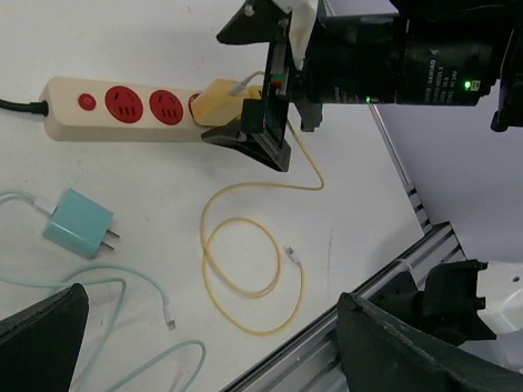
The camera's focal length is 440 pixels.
Query: Reading the image line by line, starting at the top like a page of text, which of the power strip or the plug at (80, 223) comes earlier?
Result: the power strip
Query: If every pixel's y were replaced by height minus y, which side would the plug land on, left or right?
Result: left
Query: Laying a cloth over one half of the frame, left or right, which half leaves the plug covered?
Result: left
